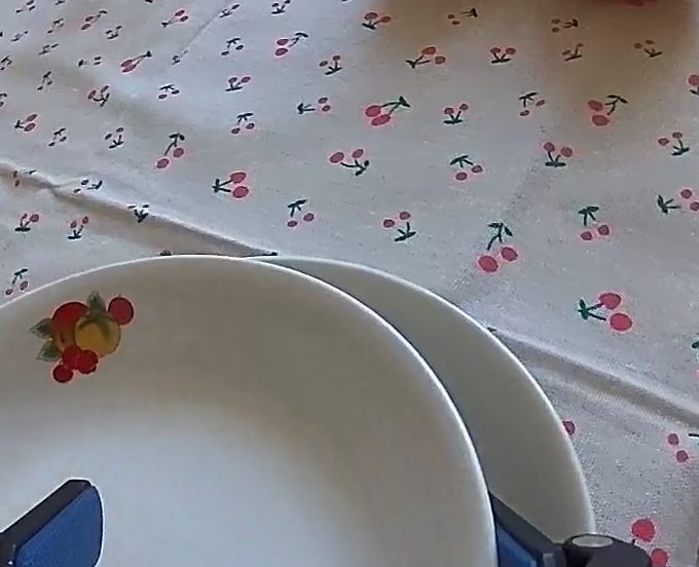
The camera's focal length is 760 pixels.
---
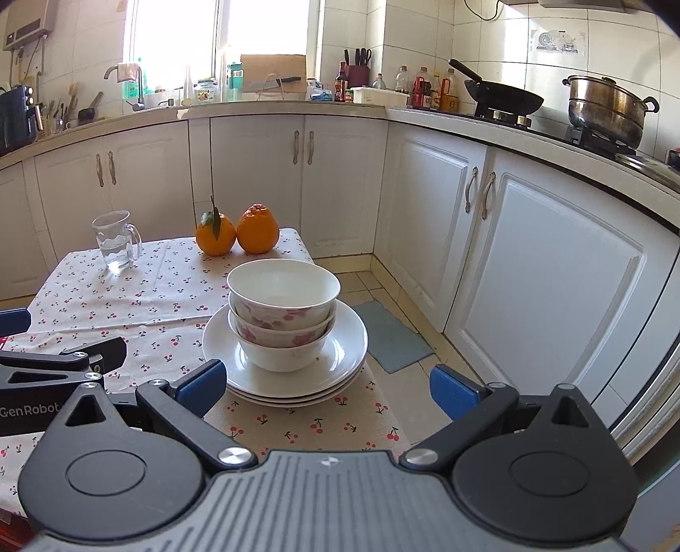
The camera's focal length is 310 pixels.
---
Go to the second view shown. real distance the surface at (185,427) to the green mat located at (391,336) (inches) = 47.9
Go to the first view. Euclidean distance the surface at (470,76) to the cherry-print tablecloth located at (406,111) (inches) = 1.2
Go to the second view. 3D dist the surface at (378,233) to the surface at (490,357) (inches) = 33.6
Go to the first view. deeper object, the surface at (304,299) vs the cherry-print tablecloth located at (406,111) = cherry-print tablecloth located at (406,111)
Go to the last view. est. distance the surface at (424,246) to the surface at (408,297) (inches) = 10.1
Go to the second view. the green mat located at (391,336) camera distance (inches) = 48.7
